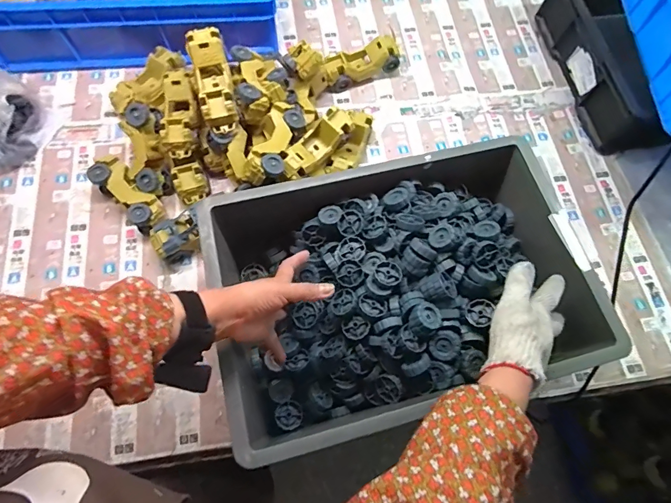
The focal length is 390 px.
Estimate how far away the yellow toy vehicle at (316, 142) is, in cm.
69.5
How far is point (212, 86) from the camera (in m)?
0.621
